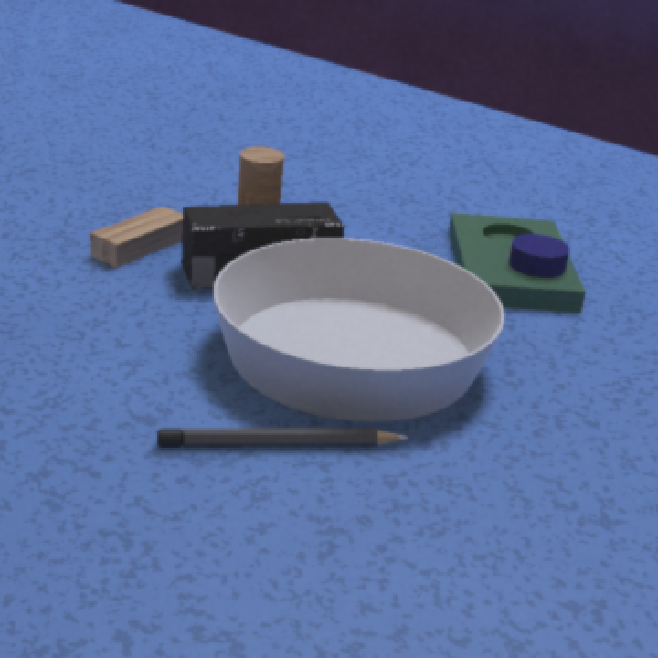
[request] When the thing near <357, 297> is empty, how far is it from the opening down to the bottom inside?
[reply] about 1.1 inches
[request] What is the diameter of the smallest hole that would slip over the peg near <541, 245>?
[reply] about 1.1 inches
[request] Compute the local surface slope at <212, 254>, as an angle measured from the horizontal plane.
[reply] about 90 degrees
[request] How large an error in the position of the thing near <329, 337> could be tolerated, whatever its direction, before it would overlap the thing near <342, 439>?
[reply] about 0.5 inches
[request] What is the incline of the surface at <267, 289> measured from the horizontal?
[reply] about 71 degrees
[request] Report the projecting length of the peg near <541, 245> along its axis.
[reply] about 0.4 inches
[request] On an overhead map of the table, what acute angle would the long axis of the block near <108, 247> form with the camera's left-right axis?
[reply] about 53 degrees
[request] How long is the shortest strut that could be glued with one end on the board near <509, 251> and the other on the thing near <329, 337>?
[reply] about 1.0 inches
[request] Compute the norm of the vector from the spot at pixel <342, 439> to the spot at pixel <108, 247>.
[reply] about 7.6 inches
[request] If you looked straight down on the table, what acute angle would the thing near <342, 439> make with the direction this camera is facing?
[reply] about 78 degrees
